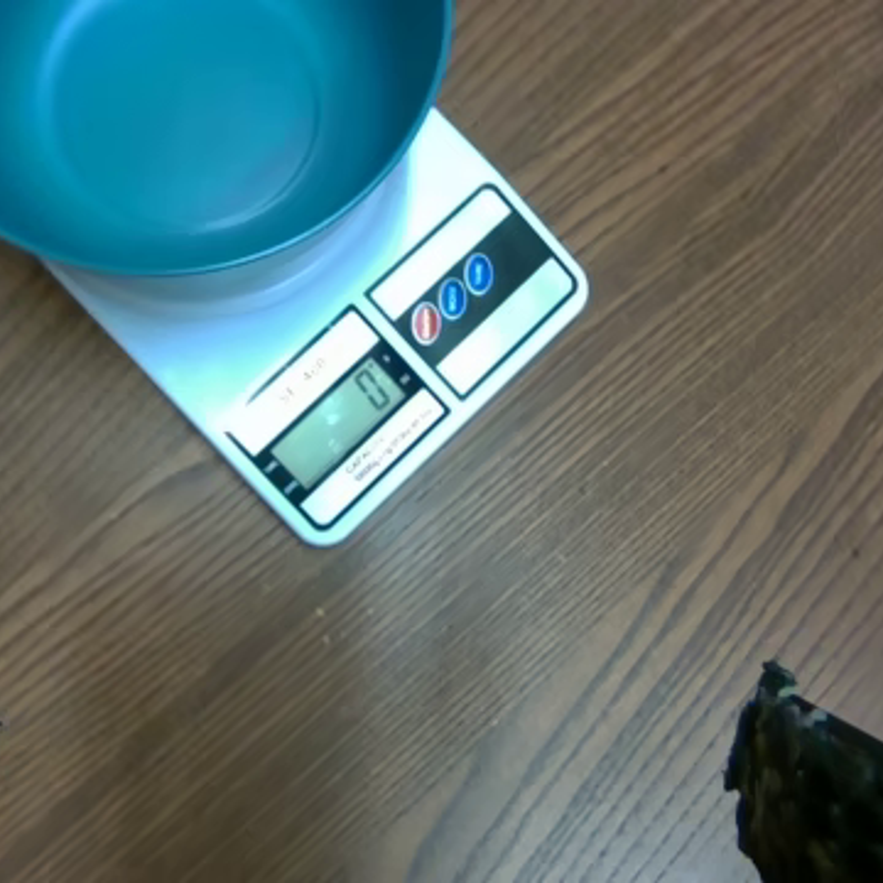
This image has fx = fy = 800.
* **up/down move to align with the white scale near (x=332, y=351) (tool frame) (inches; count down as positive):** 1
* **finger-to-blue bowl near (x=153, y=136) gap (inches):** 10
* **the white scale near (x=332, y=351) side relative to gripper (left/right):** left
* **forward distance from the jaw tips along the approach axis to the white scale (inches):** 8
